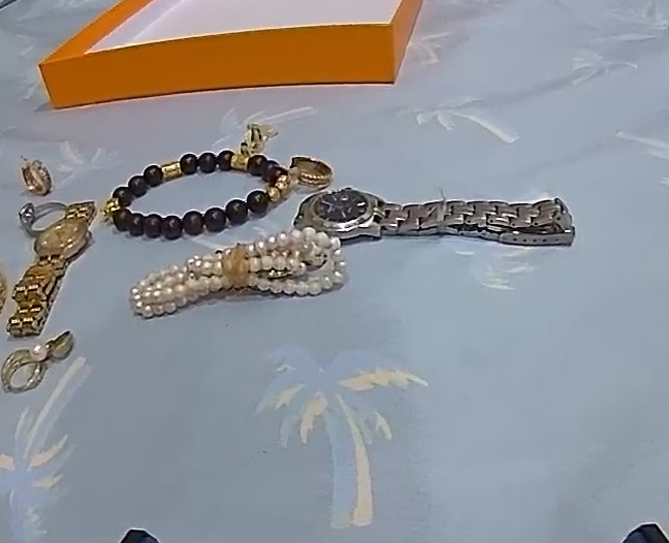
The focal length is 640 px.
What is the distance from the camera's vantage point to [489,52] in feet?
1.08

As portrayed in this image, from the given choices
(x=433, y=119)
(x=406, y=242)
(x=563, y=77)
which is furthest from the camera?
(x=563, y=77)

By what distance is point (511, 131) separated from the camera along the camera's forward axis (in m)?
0.26

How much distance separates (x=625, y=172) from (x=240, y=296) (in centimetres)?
15.1

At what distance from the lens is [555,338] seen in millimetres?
168

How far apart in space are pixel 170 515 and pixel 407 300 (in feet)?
0.30

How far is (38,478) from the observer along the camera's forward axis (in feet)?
0.50

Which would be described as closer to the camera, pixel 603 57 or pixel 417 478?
pixel 417 478

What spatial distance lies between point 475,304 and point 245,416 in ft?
0.24

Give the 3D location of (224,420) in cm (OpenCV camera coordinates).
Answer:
(-2.9, 3.8, 16.1)

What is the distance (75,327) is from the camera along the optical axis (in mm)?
198

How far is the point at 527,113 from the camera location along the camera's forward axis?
271 mm

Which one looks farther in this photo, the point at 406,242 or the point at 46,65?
the point at 46,65

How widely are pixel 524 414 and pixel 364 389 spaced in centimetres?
4.1

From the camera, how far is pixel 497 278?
0.19m

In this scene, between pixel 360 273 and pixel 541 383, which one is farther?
pixel 360 273

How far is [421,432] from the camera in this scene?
0.492 ft

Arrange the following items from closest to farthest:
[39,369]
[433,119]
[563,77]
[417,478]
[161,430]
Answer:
[417,478] < [161,430] < [39,369] < [433,119] < [563,77]

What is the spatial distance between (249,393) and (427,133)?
146 millimetres

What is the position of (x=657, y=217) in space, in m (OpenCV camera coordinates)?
(0.113, -0.022, 0.206)

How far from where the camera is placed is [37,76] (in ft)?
1.35

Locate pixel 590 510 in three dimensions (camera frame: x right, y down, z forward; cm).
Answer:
(5.7, 5.2, 12.7)
